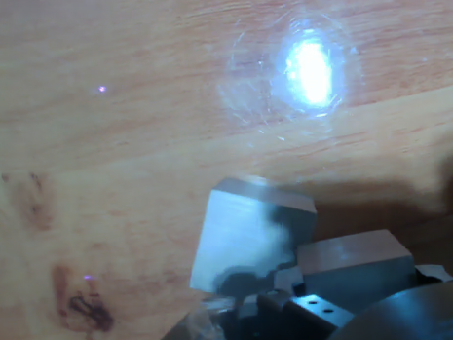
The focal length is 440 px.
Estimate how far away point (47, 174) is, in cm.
30.1
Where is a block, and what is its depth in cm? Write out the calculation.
Location: (357, 267)
Edges: (305, 284), (412, 261)
Span in the image = sqrt((412 - 305)^2 + (284 - 261)^2) = 109 px
True span ≈ 4.1 cm
Depth = focal length * true span / span in the image = 440 * 4.1 / 109 = 16.6 cm
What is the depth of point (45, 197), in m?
0.302
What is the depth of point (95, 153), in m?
0.299
